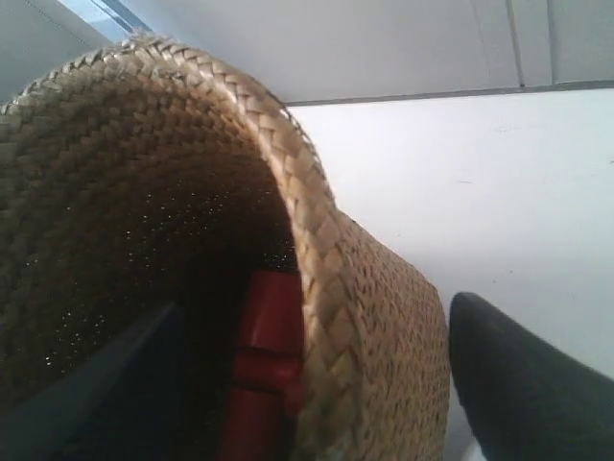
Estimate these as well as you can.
Query: the depth at the spot at <491, 292>?
(1) 21.3 cm
(2) 31.3 cm
Result: (2)
Query: From this vantage point, how far off is the spot at <429, 160>?
(1) 36.7 cm
(2) 17.7 cm
(3) 8.5 cm
Result: (1)
Query: Tell me the distance from the camera to the spot at <363, 169>.
(1) 21.3 cm
(2) 39.2 cm
Result: (2)
